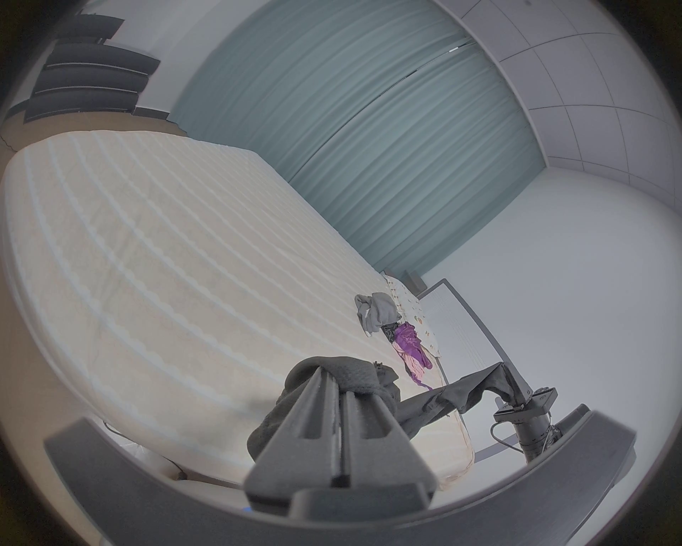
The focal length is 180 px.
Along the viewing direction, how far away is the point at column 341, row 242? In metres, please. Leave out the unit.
1.33

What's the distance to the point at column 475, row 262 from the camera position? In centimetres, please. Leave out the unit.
154

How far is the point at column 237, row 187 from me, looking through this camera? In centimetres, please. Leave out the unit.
62

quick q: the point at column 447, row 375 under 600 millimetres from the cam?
no

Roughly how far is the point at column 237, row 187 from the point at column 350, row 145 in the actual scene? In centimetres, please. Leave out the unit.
119

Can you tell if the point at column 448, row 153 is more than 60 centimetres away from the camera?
yes

